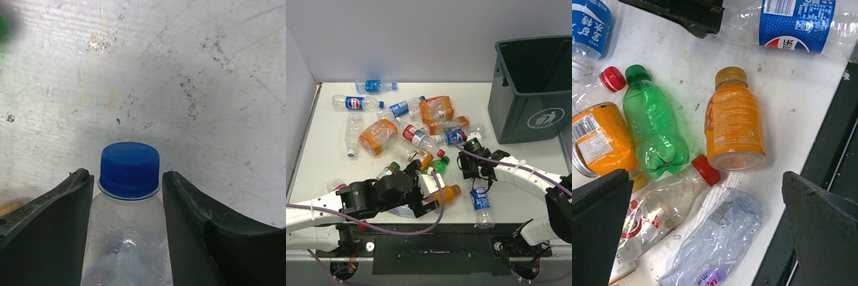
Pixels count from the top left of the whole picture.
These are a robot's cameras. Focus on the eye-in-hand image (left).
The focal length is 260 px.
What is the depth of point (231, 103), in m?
0.176
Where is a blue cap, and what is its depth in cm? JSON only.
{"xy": [129, 168], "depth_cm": 12.9}
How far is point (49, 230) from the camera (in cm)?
7.3
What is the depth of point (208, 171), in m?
0.190
